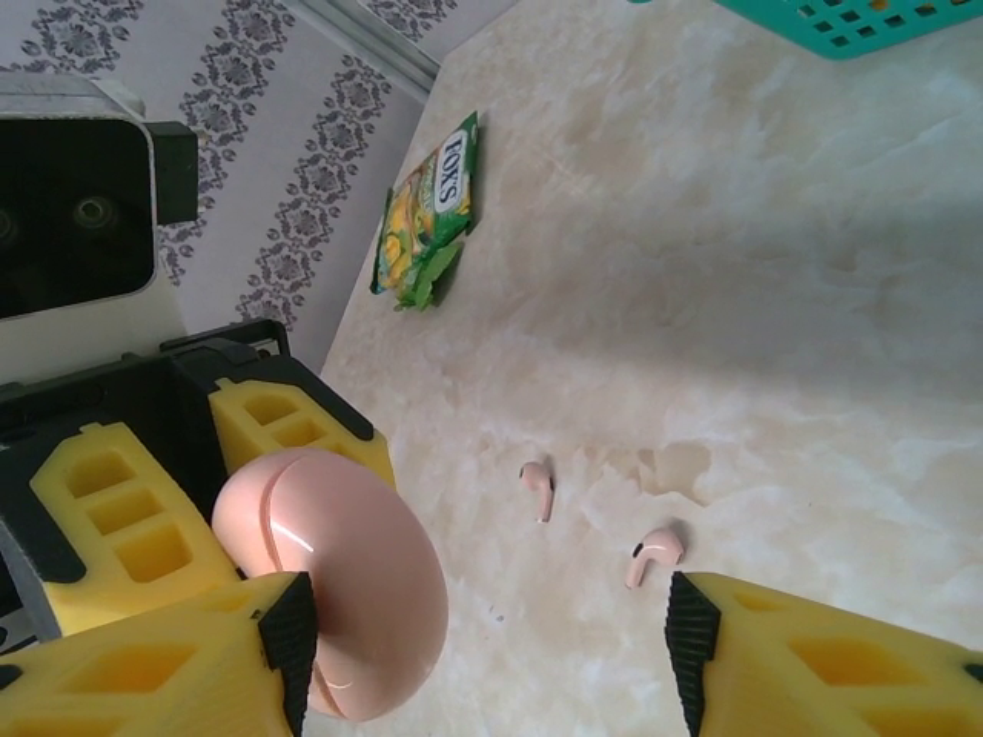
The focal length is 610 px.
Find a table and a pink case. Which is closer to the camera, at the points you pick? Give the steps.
Table: pixel (797, 277), depth ≈ 25.4 cm
Pink case: pixel (330, 591), depth ≈ 9.1 cm
Compare the depths: 9.1 < 25.4
Closer: pink case
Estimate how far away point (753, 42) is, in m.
0.326
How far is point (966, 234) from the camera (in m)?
0.208
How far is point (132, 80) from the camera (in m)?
0.626
